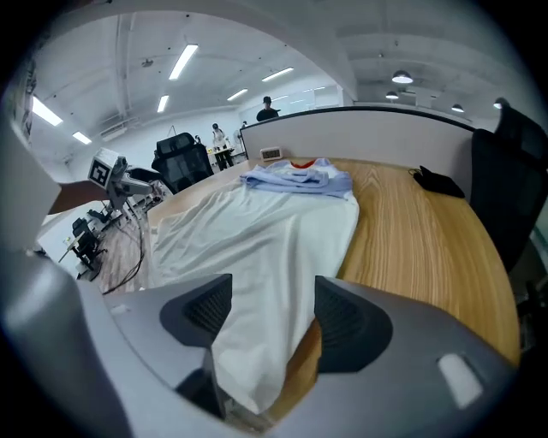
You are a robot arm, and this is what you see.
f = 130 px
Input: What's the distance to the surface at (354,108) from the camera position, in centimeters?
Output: 42.5 centimeters
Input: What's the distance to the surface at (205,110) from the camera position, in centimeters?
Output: 422.7 centimeters
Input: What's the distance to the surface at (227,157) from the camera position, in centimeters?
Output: 373.1 centimeters
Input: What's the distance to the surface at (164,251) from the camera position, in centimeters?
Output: 24.8 centimeters
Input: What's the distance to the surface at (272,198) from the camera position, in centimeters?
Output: 35.4 centimeters
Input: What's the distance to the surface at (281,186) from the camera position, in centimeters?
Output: 38.9 centimeters
